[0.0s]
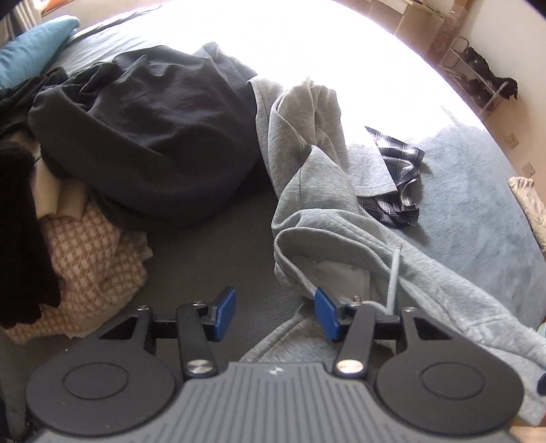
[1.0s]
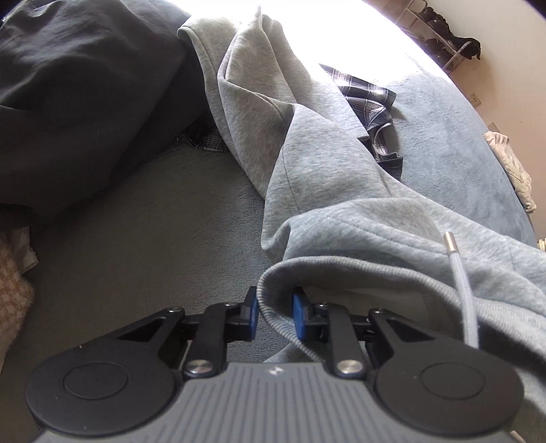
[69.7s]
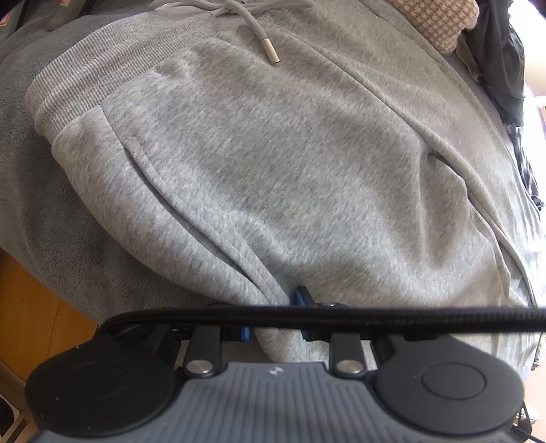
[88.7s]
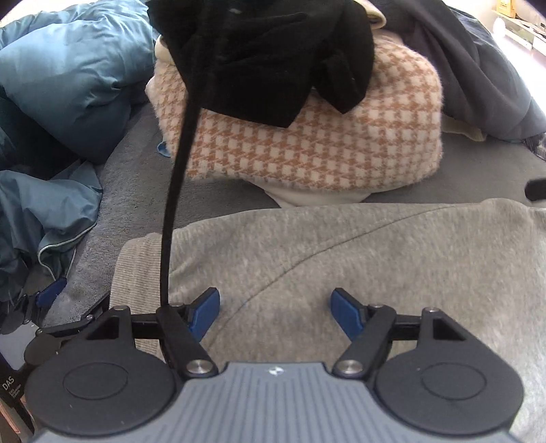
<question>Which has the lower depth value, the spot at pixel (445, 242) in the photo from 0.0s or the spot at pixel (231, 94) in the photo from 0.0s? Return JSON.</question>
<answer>{"estimate": "spot at pixel (231, 94) in the photo from 0.0s"}</answer>
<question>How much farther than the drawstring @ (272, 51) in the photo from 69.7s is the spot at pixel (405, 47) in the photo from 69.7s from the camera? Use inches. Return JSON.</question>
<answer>{"estimate_in": 2.8}</answer>
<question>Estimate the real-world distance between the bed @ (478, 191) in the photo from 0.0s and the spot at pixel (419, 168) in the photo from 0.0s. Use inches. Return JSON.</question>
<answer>{"estimate_in": 7.6}</answer>
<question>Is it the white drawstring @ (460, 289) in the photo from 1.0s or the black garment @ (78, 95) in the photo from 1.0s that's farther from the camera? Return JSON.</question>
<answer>{"estimate": "black garment"}</answer>
